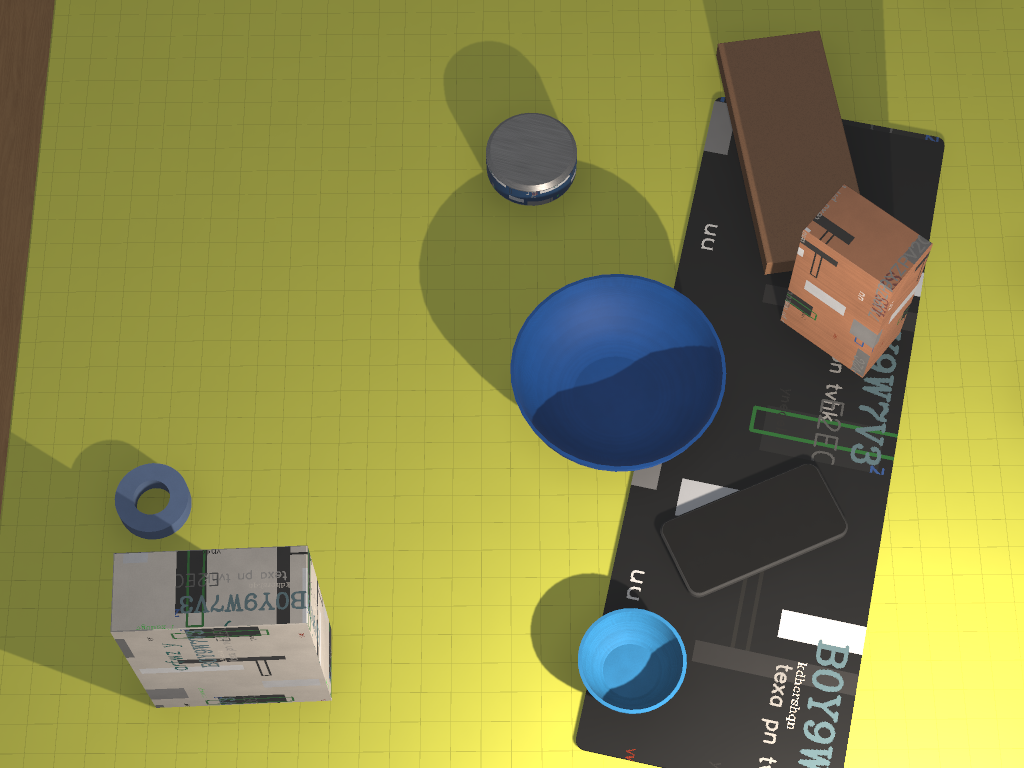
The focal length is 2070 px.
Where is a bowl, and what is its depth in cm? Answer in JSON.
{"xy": [618, 372], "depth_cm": 186.3}
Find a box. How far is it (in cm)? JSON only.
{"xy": [854, 279], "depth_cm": 173.5}
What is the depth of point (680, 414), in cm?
183.6
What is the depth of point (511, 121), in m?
1.94
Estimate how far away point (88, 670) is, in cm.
175.9
